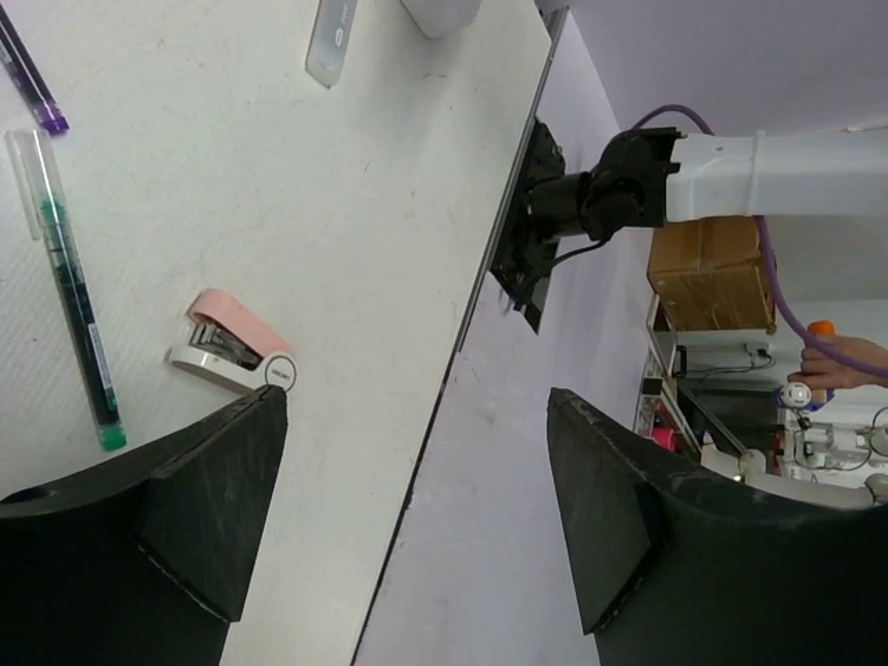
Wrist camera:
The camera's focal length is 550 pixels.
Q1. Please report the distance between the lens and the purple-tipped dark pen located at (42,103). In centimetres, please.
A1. 22.6 cm

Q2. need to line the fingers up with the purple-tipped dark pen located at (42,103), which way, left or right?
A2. Left

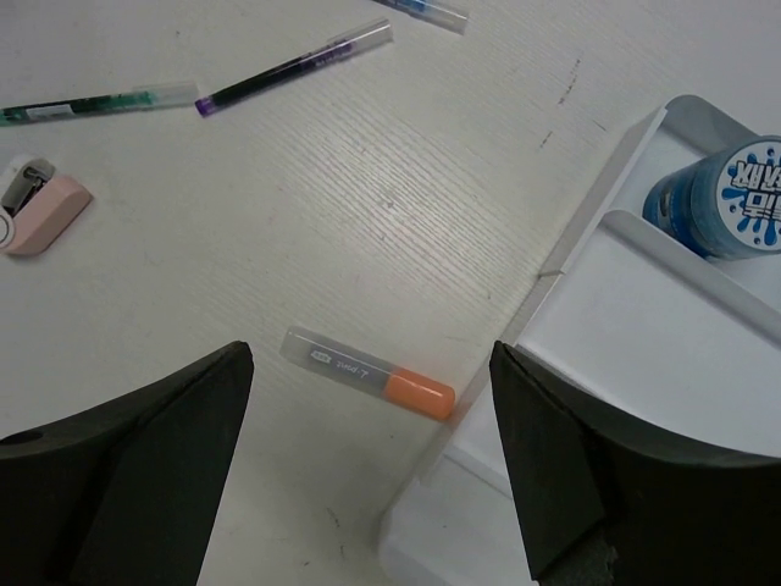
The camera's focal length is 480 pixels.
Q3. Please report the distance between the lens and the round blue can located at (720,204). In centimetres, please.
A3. 25.2 cm

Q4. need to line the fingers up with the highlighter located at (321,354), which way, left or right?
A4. Left

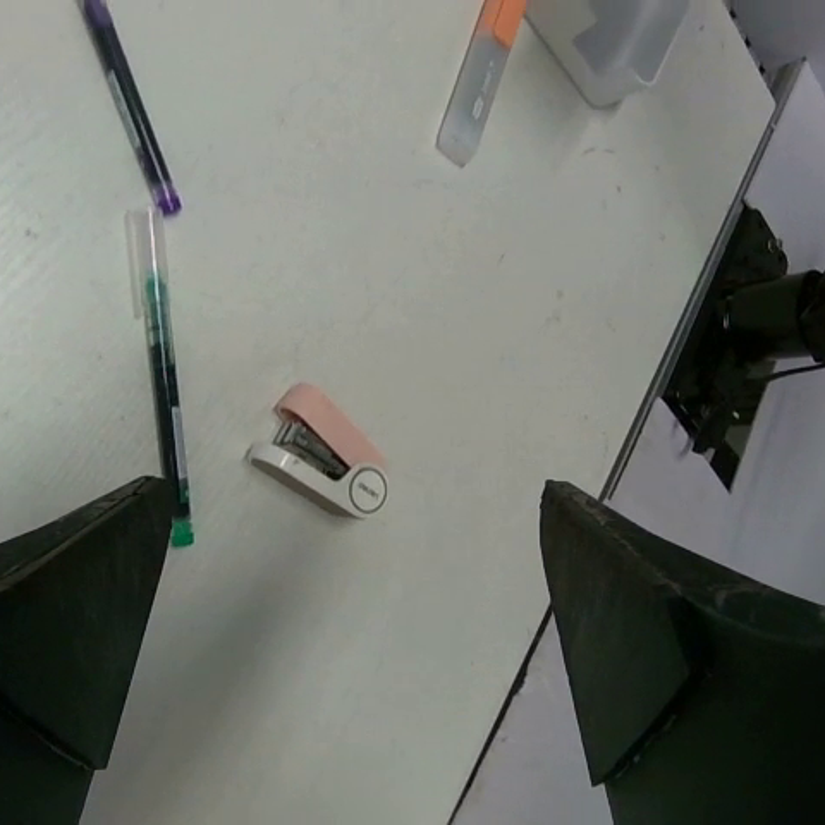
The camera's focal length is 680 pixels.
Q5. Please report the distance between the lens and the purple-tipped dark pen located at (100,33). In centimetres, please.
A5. 27.0 cm

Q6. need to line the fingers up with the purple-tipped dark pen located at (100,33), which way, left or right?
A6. Left

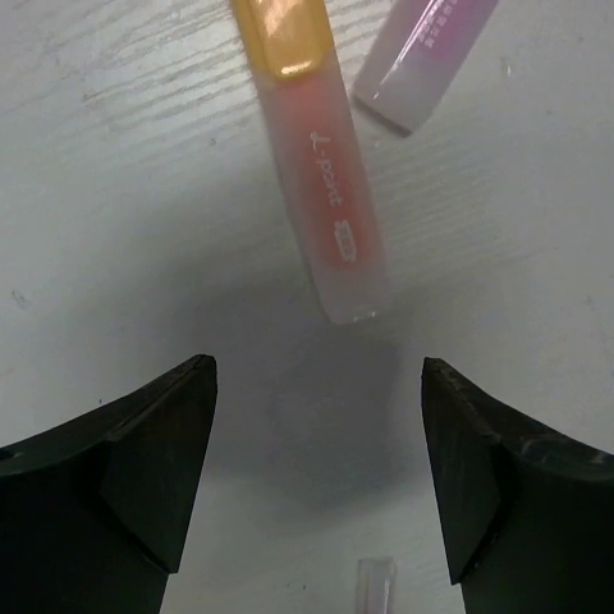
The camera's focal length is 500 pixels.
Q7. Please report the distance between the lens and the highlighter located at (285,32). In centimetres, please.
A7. 12.6 cm

